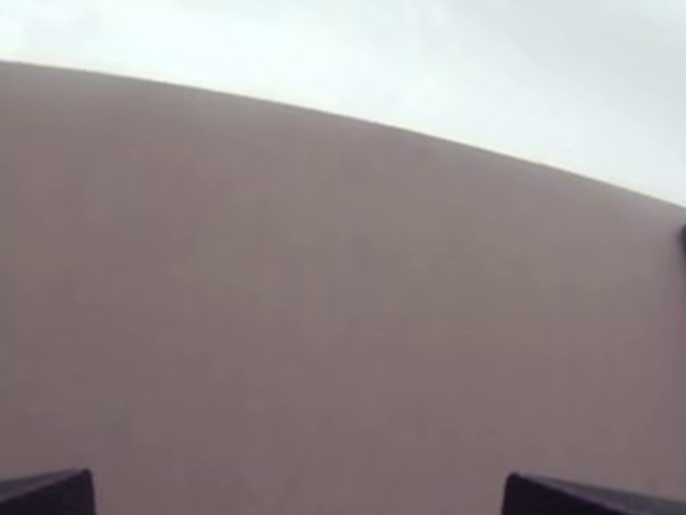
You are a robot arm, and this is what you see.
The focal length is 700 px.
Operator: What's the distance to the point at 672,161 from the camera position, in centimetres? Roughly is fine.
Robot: 77
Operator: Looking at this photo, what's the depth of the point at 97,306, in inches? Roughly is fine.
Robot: 11
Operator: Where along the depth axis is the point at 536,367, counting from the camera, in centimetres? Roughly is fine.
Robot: 40
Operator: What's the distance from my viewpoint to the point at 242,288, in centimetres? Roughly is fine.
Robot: 33
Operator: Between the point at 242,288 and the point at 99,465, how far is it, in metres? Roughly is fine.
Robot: 0.11
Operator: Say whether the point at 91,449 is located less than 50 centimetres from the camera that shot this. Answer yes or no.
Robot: Yes
